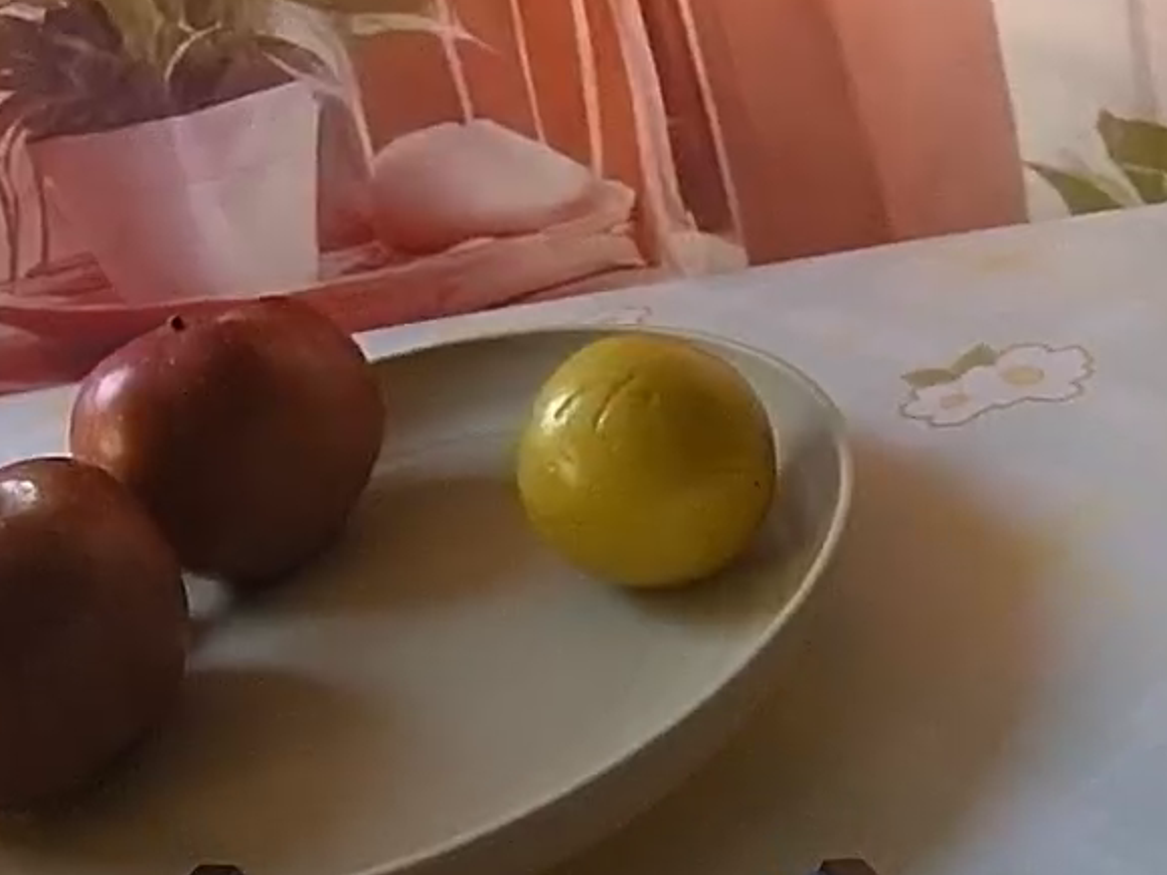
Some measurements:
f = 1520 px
The yellow fruit at (648,453) has a width of 1.8 inches.
The photo places the yellow fruit at (648,453) at a depth of 10.5 inches.
As the crow flies, the yellow fruit at (648,453) to the plate at (423,717) is 2.5 inches.
The plate at (423,717) is at a depth of 10.8 inches.
